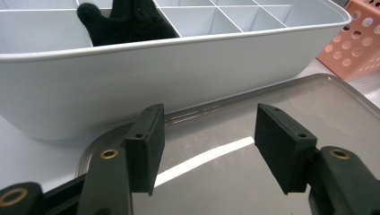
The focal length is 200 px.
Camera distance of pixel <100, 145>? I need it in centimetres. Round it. Approx. 14 cm.
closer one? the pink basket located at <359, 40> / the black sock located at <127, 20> The black sock.
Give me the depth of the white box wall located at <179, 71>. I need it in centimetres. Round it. Approx. 13 cm.
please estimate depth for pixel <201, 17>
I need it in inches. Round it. Approx. 8 in.
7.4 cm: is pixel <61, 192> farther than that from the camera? No.
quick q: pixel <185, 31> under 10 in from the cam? Yes.
